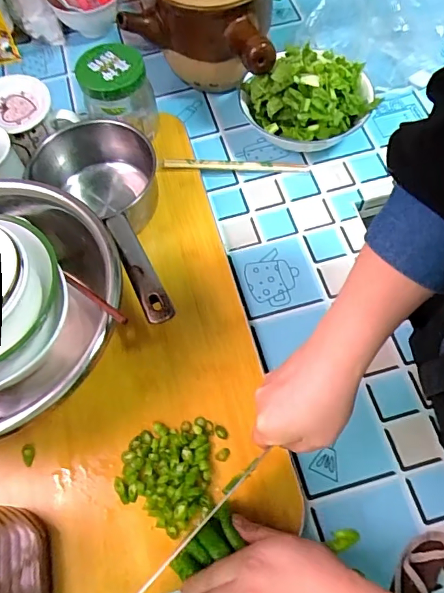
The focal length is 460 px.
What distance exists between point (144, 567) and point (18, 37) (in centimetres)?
84.2

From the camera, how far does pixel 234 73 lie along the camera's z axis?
660mm

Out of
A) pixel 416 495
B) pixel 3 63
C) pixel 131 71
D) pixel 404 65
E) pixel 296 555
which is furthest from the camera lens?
pixel 3 63

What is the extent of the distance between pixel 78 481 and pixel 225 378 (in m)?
0.182

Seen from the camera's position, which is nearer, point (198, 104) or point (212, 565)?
point (212, 565)

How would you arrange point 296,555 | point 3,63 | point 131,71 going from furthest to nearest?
point 3,63
point 131,71
point 296,555

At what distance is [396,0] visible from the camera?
57.3cm

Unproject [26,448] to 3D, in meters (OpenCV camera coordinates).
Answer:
(-0.203, 0.158, 0.476)

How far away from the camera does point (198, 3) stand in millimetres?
593

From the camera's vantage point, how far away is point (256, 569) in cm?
37.2

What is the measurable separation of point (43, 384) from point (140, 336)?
12.1 cm

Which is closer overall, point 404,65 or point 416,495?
point 416,495

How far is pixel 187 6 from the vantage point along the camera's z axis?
58.6 cm

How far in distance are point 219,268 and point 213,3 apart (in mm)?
338

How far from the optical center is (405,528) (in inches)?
17.44

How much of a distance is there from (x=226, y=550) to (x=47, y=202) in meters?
0.393

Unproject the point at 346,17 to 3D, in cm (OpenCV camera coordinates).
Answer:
(19.4, -43.4, 71.6)

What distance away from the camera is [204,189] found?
632 mm

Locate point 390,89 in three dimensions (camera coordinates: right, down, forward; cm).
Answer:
(25.6, -31.3, 69.5)

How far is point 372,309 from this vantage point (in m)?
0.322

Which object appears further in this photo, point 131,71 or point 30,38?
point 30,38

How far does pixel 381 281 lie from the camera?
317 mm

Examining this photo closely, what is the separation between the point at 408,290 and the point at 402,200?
6.1cm
